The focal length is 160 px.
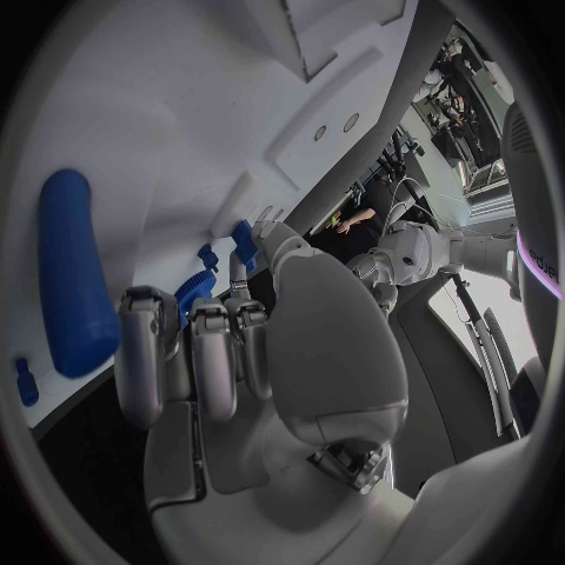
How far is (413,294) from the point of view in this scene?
2185 mm

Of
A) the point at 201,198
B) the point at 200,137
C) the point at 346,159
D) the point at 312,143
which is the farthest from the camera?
the point at 346,159

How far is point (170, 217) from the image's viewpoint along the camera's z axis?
7.1 centimetres

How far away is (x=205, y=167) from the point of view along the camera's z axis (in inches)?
2.68

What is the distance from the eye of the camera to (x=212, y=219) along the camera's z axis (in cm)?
10.9

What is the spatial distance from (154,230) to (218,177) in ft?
0.141

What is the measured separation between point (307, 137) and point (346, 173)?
32.0 centimetres

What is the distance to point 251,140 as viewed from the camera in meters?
0.077

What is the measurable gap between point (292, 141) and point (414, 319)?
2.793 m

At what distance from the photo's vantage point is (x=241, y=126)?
0.210ft

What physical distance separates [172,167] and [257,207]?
9.2cm

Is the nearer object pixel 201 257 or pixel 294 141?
pixel 294 141

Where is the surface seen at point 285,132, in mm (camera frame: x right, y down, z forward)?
(5, -81, 89)

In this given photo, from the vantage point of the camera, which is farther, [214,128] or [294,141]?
[294,141]

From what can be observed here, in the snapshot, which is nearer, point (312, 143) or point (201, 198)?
point (201, 198)

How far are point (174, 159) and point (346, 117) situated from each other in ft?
0.466

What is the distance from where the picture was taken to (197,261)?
13.9 cm

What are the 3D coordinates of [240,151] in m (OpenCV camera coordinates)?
(-0.022, -0.060, 0.078)

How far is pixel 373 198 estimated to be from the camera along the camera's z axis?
1403 mm

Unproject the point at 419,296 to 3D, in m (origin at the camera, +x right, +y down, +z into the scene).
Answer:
(2.384, 0.188, 2.048)

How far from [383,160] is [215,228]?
2.761 feet

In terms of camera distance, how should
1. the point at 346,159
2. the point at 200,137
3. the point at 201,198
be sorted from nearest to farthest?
1. the point at 200,137
2. the point at 201,198
3. the point at 346,159

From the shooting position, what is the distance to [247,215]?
0.441ft
